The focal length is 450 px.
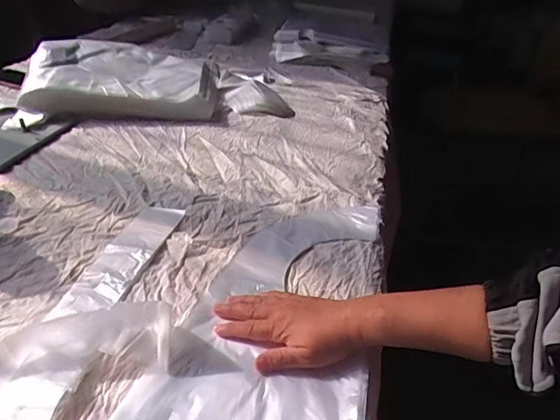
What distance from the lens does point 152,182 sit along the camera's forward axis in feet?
2.327

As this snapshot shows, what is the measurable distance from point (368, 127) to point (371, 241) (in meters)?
0.381

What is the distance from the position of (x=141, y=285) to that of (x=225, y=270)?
100mm

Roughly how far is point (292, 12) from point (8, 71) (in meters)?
1.119

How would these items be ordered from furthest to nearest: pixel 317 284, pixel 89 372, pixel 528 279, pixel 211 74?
pixel 211 74, pixel 317 284, pixel 89 372, pixel 528 279

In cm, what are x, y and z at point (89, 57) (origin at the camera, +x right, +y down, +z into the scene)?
(-41.1, -33.0, 96.6)

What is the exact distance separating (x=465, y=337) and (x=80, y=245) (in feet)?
1.521

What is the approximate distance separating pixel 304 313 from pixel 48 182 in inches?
18.89

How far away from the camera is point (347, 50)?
1238 mm

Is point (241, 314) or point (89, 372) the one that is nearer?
point (89, 372)

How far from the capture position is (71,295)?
1.653 feet

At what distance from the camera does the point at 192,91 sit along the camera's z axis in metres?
0.905

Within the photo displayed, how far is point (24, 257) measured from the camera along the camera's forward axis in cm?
55.9

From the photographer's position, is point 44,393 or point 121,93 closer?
point 44,393

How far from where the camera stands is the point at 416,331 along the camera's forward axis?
1.353 feet

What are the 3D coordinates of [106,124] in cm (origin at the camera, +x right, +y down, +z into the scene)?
(-33.7, -16.5, 87.0)

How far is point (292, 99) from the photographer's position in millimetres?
1025

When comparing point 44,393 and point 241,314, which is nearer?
point 44,393

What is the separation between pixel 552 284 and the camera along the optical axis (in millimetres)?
351

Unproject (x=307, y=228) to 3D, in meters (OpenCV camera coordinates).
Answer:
(0.038, 0.026, 0.623)

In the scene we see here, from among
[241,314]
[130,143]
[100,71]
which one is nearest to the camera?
[241,314]

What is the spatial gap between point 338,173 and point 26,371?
1.718ft

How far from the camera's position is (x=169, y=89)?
0.914 meters
